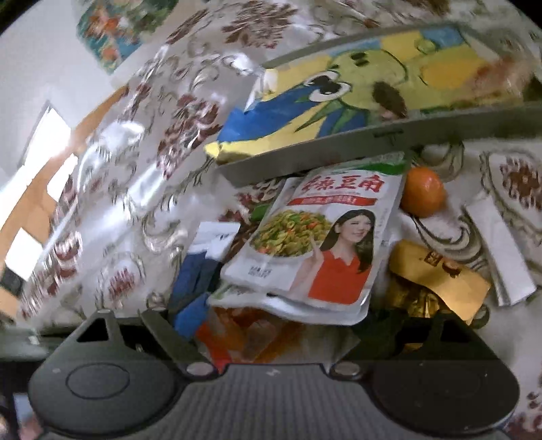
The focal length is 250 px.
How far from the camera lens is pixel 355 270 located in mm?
117

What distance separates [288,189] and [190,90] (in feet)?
1.13

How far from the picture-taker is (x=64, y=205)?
0.40m

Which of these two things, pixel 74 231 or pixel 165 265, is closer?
pixel 165 265

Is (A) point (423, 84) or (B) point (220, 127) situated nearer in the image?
(A) point (423, 84)

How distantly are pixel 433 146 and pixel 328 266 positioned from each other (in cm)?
14.6

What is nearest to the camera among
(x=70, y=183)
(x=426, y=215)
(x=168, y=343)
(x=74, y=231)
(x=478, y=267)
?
(x=168, y=343)

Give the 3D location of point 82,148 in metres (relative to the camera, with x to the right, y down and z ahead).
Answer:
(-0.549, -0.249, 0.532)

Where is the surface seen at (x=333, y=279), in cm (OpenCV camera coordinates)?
(2.9, 2.2, 12.2)

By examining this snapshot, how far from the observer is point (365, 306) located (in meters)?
0.10

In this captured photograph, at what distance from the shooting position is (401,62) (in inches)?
9.77

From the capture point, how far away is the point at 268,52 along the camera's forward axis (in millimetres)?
374

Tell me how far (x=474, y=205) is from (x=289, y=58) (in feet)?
1.20

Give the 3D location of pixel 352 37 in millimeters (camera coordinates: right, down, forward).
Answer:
(122, -311, 290)

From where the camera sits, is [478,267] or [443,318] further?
[478,267]

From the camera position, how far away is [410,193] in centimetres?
14.8

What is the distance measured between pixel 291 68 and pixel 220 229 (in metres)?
0.30

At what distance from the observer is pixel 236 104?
0.37 metres

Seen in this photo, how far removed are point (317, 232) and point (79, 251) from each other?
1.083 feet

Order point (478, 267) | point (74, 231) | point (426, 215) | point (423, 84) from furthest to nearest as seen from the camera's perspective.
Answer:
point (74, 231) > point (423, 84) > point (426, 215) > point (478, 267)

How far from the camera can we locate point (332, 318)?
0.11 metres

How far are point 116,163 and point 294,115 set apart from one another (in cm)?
36.6

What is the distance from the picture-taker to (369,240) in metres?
0.13
